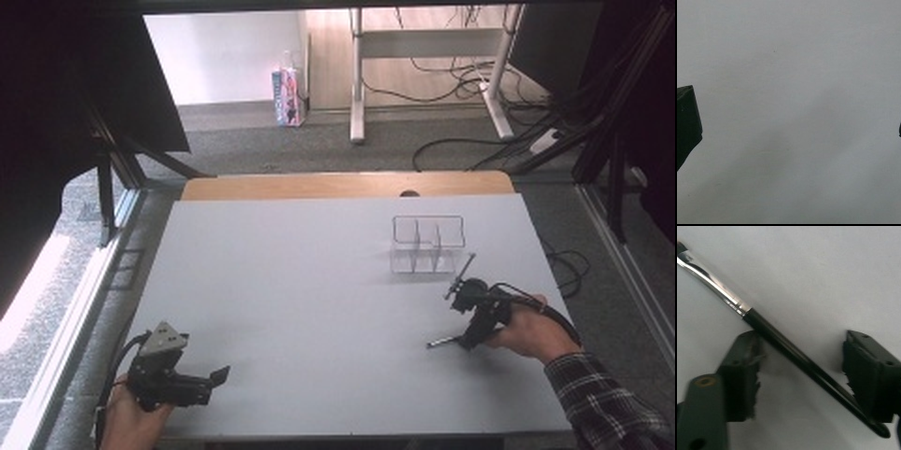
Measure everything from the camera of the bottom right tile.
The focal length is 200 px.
I'd like the distance from the camera to the thin makeup brush at column 772, row 335. Reply in plain English.
Its depth is about 102 millimeters.

Tell me how far into the scene point column 824, row 280 sits, measured from the camera. Reply in plain English.
It's about 99 millimeters away.

Report the depth value at point column 686, row 379. Reply in plain English.
Somewhere near 110 millimeters.

Estimate the distance that separates the thin makeup brush at column 772, row 335 and point column 749, row 356. Reply in plain English.
The distance is about 32 millimeters.

Tell me if point column 749, row 356 is beyond 200 millimeters from the camera. True or false?
false

please estimate depth for point column 735, row 323
Reply in plain English.
That's 103 millimeters.

Let me know the depth of point column 891, row 380. Reply in plain English.
Approximately 67 millimeters.

